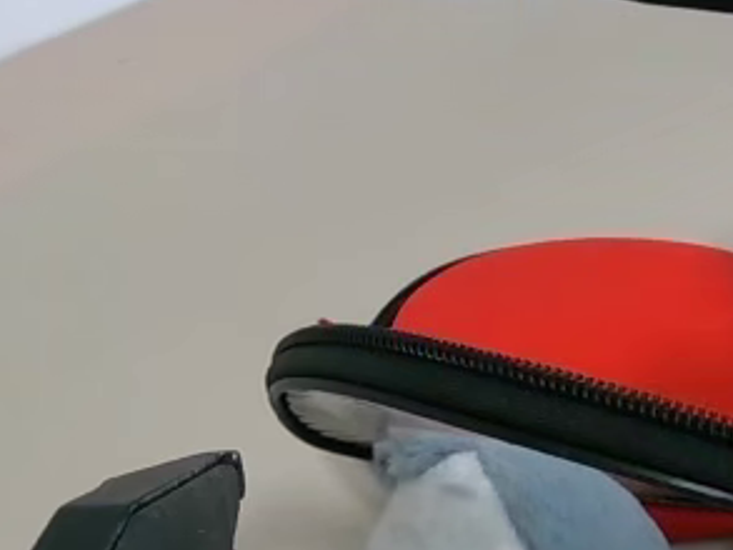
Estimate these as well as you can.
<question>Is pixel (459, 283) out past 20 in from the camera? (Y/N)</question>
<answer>N.</answer>
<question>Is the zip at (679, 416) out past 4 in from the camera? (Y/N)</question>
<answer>Y.</answer>
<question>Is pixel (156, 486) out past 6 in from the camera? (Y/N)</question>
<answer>N.</answer>
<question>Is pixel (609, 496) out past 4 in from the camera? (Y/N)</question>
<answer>Y.</answer>
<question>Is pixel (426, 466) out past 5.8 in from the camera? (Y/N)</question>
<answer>Y.</answer>
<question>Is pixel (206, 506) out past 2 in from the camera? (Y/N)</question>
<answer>Y.</answer>
